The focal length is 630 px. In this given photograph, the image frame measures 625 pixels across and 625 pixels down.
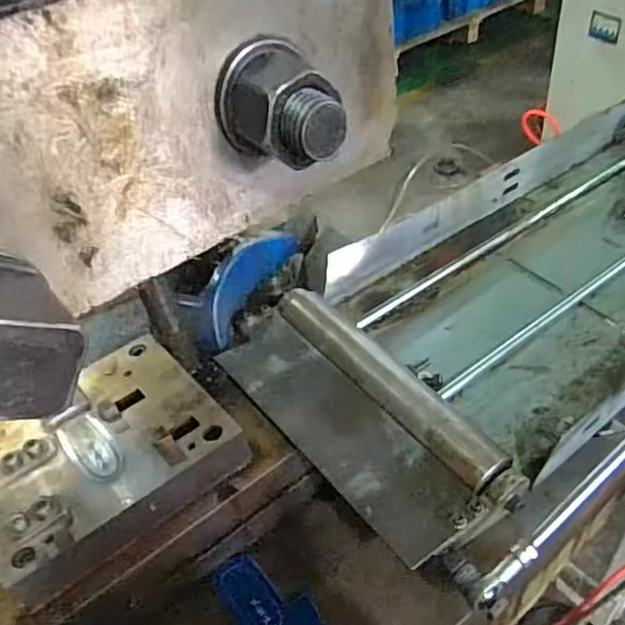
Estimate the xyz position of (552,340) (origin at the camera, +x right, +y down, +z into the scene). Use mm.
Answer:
(250, 30, 628)

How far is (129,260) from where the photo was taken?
0.265 meters

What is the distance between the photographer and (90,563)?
480 millimetres

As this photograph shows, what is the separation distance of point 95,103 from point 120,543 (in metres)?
0.366

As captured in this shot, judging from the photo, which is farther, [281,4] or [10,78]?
[281,4]

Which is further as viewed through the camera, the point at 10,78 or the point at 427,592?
the point at 427,592

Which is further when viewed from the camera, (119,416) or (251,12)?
(119,416)

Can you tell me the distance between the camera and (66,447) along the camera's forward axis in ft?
1.740

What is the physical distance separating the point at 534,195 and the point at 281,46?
65.5cm

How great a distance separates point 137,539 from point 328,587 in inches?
6.64

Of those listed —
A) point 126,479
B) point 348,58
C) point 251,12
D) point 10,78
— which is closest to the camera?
point 10,78

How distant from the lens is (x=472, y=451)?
51.0 cm

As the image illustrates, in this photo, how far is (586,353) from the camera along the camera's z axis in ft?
1.994

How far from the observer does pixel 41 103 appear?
22.1 cm

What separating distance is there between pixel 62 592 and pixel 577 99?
1.683m

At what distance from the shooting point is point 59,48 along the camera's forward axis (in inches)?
8.55

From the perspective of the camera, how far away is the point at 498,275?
2.345 feet

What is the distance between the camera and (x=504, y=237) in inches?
29.53

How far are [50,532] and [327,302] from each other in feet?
1.172

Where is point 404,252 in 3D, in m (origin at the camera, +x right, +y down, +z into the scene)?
(0.109, -0.065, 0.729)

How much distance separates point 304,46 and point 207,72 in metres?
0.044

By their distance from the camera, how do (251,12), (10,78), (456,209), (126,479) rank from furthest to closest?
(456,209)
(126,479)
(251,12)
(10,78)

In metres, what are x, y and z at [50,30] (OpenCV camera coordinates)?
(-0.076, -0.082, 0.214)
